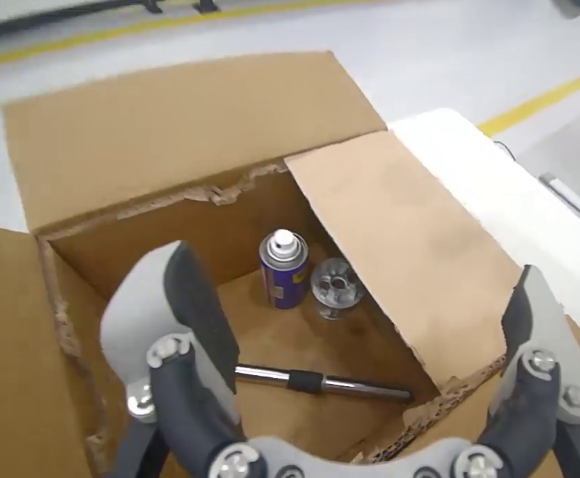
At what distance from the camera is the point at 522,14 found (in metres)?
2.522

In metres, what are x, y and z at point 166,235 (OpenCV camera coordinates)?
(-0.099, -0.002, 0.289)

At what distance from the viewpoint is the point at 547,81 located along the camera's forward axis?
6.249 ft

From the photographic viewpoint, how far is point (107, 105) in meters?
0.297

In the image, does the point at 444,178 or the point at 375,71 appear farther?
the point at 375,71

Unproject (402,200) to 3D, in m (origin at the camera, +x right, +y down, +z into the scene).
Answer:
(0.098, -0.034, 0.281)

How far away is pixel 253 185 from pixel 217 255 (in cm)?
8.8

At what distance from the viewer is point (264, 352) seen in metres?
0.350

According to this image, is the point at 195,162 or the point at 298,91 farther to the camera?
the point at 298,91

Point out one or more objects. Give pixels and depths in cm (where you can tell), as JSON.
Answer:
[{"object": "can", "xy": [285, 272], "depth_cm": 30.4}, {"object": "clear spool", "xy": [332, 289]}, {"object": "rod", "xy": [323, 383], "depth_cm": 31.3}]

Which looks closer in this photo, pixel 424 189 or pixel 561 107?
pixel 424 189

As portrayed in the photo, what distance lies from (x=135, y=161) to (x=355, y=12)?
2551mm

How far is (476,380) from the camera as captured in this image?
190 millimetres

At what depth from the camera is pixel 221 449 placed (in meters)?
0.067

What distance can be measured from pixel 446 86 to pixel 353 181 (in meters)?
1.917

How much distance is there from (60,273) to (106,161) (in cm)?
8.7

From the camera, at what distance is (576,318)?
382mm

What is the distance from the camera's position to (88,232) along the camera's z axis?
25.4 centimetres
